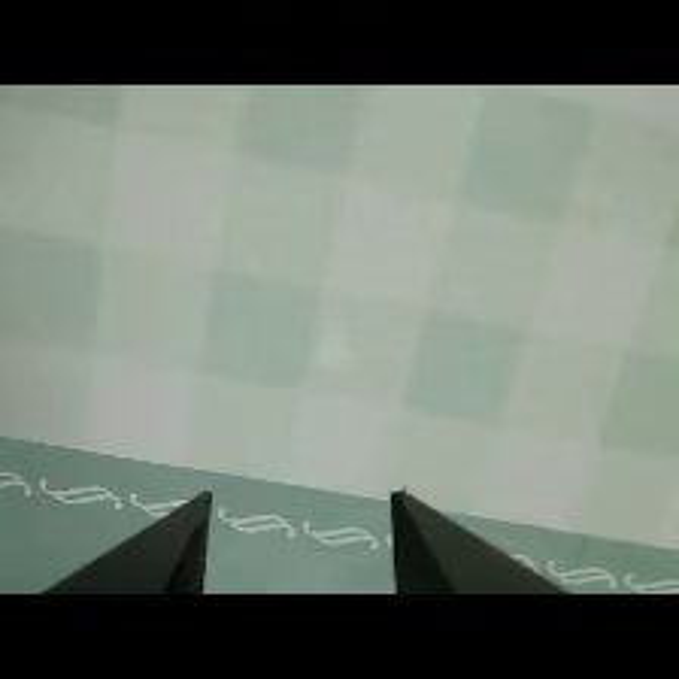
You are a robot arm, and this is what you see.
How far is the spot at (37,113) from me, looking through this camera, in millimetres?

241 mm, roughly.

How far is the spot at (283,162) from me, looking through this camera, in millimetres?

251 mm, roughly.

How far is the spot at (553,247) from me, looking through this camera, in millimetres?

265 mm, roughly.

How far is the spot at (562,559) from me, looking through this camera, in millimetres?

307 mm, roughly.

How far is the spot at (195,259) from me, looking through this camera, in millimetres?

260 mm, roughly.

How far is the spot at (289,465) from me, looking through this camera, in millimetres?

287 mm, roughly.

